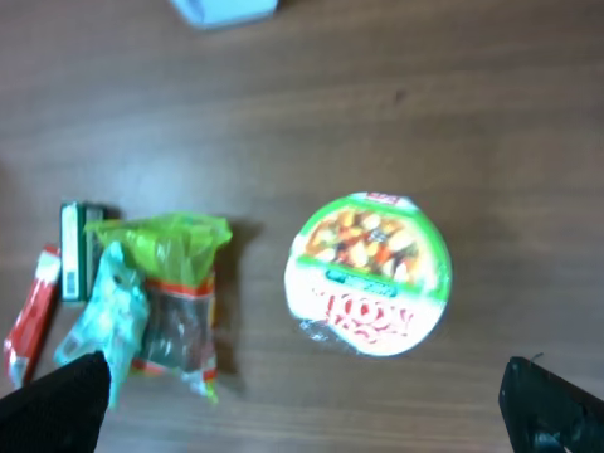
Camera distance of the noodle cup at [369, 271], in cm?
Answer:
23.7 centimeters
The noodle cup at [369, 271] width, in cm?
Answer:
9.4 centimeters
